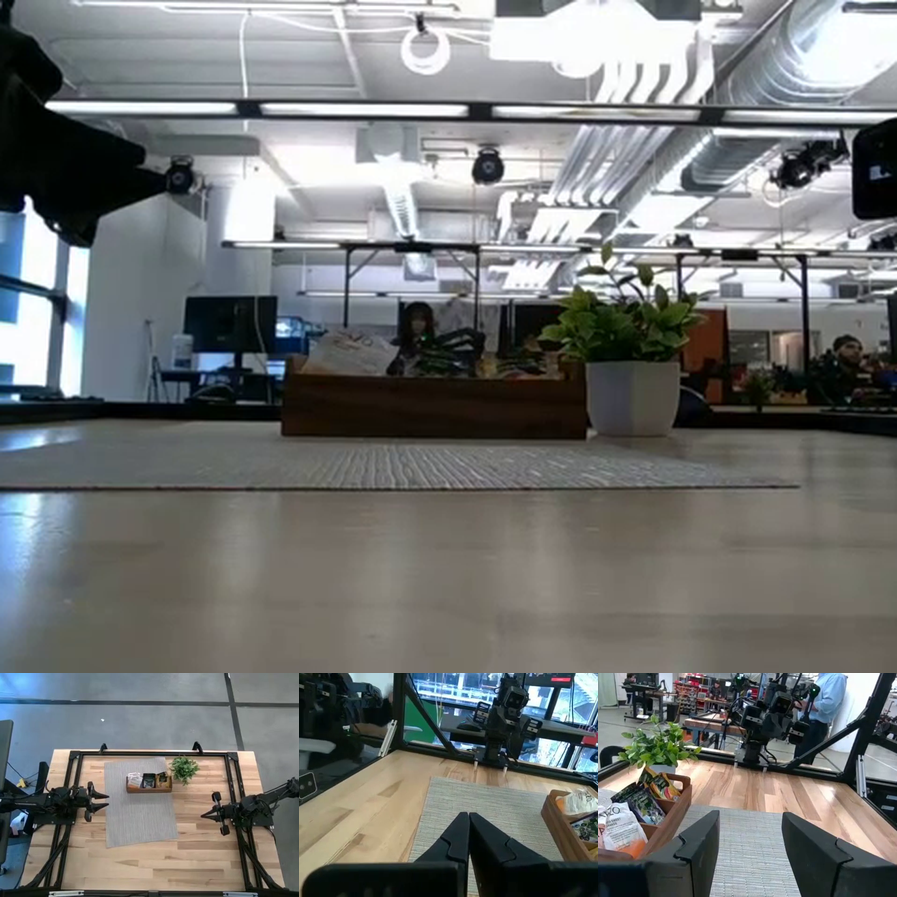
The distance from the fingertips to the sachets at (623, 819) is 21.8 centimeters.
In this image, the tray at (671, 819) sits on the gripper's left.
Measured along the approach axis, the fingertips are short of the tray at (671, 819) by 19.1 centimeters.
